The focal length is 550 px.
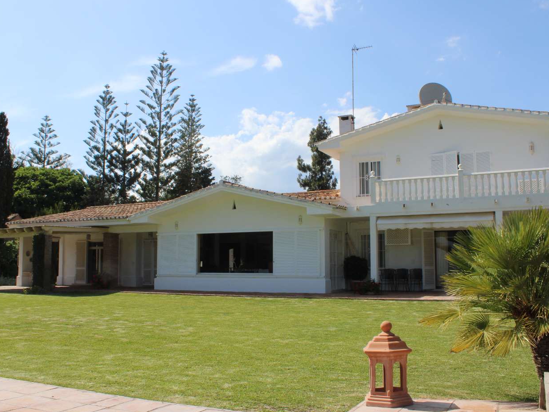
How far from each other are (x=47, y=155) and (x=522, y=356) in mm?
45760

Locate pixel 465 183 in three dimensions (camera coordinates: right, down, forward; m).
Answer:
(5.75, -0.68, 16.74)

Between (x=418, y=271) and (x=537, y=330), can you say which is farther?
(x=418, y=271)

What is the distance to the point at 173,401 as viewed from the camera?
219 inches

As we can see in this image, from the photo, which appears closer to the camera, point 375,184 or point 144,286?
point 375,184

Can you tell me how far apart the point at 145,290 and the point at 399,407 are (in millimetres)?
17002

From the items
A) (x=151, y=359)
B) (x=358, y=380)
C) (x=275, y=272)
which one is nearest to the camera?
(x=358, y=380)

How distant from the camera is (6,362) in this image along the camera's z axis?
24.6ft

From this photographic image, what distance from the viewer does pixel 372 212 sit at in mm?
17945

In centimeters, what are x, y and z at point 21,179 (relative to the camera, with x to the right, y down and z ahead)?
(-1878, -196, 4009)

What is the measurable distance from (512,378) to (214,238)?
15.0 meters

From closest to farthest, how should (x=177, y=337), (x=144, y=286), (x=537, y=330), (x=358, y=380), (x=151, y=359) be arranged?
(x=537, y=330) → (x=358, y=380) → (x=151, y=359) → (x=177, y=337) → (x=144, y=286)

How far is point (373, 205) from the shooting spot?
1788 cm

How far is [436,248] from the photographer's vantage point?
19.4 m

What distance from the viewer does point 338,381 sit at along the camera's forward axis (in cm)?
638

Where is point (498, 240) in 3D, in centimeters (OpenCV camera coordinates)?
(212, 32, 526)

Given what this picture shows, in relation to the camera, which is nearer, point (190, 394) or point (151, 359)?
point (190, 394)

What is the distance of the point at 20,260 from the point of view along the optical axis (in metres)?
24.5

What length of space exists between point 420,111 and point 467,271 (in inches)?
531

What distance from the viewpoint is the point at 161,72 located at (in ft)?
128

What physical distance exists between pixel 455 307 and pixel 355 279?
13.8 m

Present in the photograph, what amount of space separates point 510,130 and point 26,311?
50.0 ft

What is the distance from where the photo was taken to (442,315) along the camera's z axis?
5.69m
